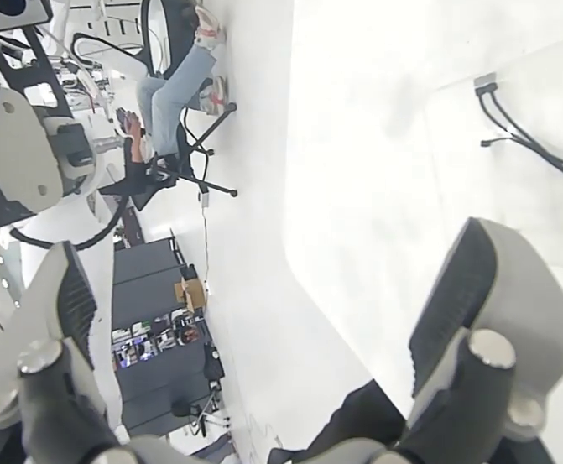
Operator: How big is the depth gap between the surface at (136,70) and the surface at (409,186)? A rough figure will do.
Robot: 2.2 m
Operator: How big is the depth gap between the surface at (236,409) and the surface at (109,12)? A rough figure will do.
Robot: 1.8 m
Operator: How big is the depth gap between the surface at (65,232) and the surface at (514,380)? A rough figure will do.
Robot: 0.2 m
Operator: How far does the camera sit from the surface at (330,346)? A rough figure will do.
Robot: 2.0 m
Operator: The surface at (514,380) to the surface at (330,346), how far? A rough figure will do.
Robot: 2.0 m
